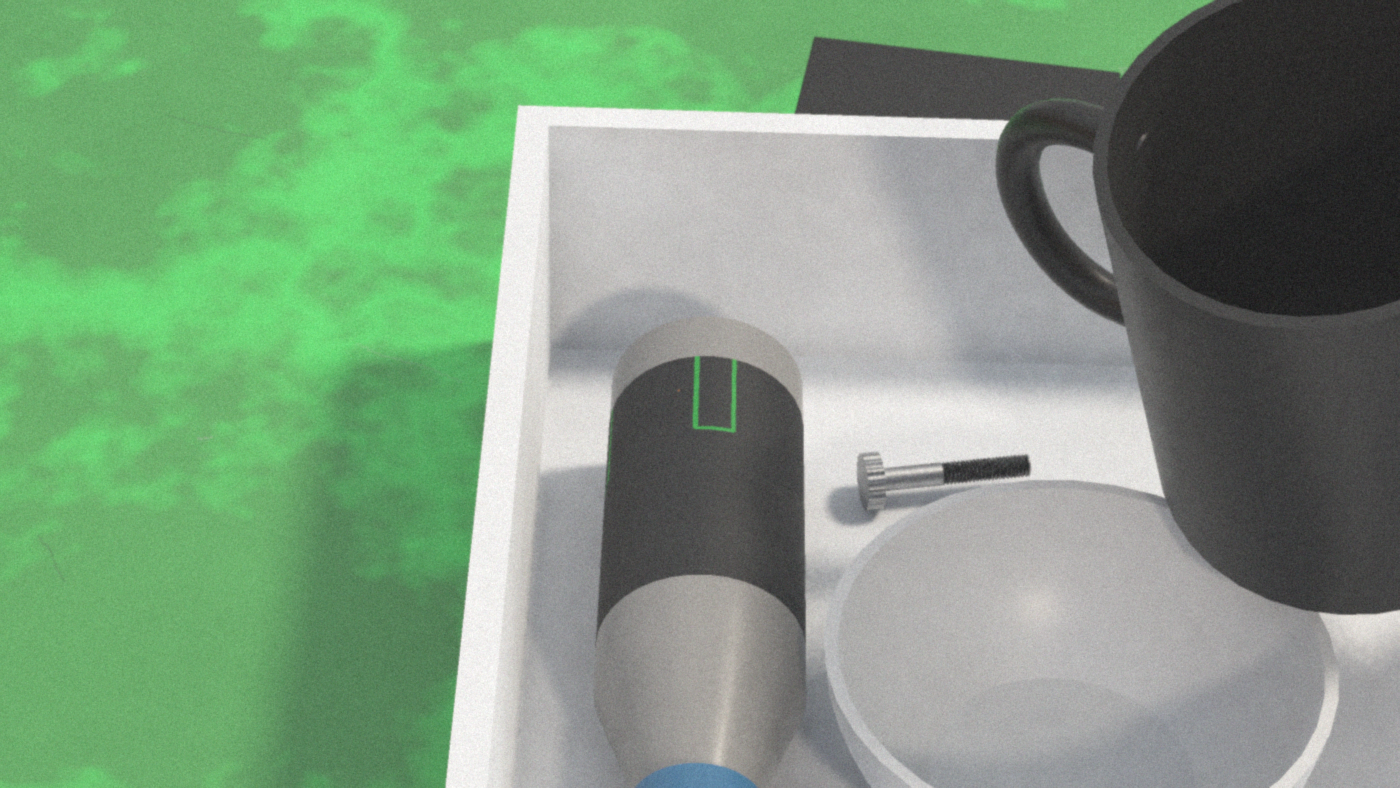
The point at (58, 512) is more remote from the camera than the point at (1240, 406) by 14.1 centimeters.
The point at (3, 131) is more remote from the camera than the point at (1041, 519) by 16.9 centimeters.
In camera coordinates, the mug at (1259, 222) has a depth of 70.9 centimeters.
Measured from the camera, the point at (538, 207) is 74.7 centimeters away.
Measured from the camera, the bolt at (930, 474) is 77.2 centimeters away.
